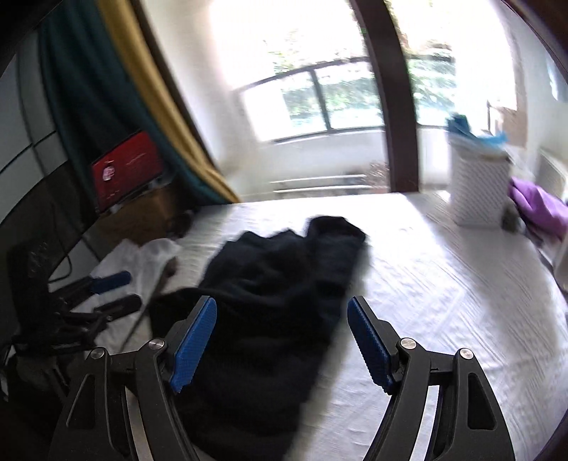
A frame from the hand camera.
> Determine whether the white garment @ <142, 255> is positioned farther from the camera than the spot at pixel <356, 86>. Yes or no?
No
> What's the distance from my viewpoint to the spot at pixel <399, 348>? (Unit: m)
Roughly 0.070 m from the viewpoint.
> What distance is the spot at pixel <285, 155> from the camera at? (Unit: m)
I'd say 1.811 m.
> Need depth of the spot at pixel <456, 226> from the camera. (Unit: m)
0.260 m from the camera.
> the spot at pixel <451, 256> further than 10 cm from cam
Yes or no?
Yes
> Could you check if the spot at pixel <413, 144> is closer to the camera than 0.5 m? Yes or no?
Yes
